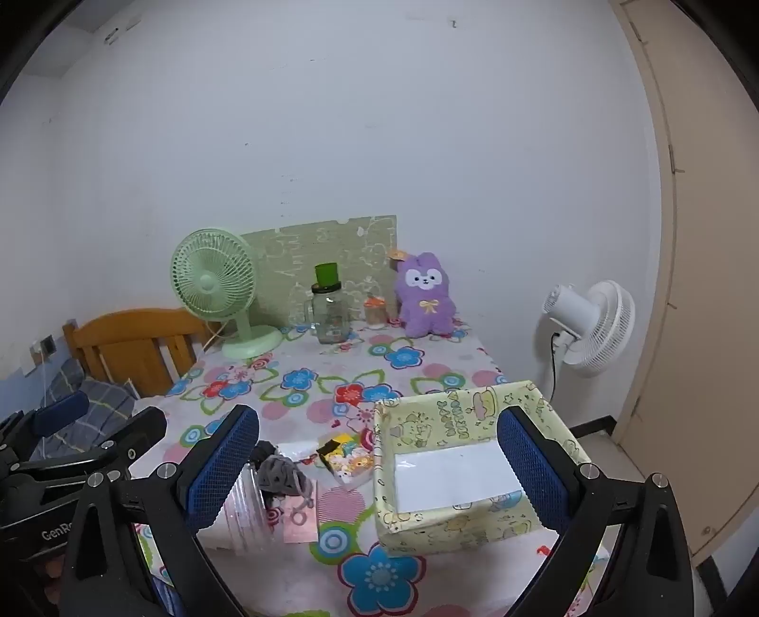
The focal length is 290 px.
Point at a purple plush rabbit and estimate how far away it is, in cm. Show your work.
Pixel: (428, 309)
Endpoints: (399, 299), (448, 291)
Span in pixels = √((448 − 399)² + (299 − 291)²) = 50 px
True span ≈ 12.0 cm
Distance from the camera = focal length × true span / span in pixels = 290 × 12.0 / 50 = 69.6 cm
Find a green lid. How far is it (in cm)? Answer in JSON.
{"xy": [325, 271], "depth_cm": 64.2}
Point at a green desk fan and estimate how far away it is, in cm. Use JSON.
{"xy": [214, 275], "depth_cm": 53.5}
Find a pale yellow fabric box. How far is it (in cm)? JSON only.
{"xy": [459, 416], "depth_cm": 32.4}
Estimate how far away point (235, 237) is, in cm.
53.2
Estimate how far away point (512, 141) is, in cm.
63.7
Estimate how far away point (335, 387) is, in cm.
52.1
